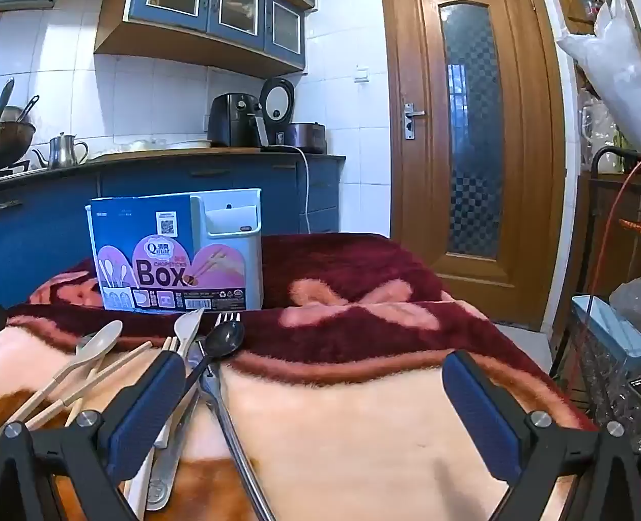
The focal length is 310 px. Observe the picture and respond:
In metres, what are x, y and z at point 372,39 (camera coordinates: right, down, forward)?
(0.282, -1.159, 1.325)

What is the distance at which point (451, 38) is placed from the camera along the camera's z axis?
1.123 m

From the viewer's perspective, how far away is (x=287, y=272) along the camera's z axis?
15.68 inches

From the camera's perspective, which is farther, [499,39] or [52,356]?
[499,39]

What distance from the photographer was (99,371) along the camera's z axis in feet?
0.587

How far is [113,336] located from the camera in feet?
0.651

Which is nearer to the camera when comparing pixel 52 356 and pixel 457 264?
pixel 52 356

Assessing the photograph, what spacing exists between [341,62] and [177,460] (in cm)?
177.7

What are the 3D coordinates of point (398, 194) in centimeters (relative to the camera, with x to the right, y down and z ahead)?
(38.7, -32.3, 148.5)

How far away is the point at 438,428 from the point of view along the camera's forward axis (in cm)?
14.2

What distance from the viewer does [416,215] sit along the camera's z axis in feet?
4.818

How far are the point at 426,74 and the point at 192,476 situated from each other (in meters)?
1.606

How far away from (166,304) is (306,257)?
225 mm

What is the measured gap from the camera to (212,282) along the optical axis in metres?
0.283

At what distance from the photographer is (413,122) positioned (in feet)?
4.415

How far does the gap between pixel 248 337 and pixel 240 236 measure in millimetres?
93

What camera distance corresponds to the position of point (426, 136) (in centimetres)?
133.5

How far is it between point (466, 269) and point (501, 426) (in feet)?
4.916

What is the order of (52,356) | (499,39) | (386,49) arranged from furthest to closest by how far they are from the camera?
(386,49)
(499,39)
(52,356)

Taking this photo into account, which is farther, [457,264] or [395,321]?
[457,264]

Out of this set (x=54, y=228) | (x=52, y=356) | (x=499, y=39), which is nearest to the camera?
(x=52, y=356)

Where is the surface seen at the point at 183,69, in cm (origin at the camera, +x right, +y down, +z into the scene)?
(-65.8, -92.8, 119.9)

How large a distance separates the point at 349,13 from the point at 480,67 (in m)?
0.776
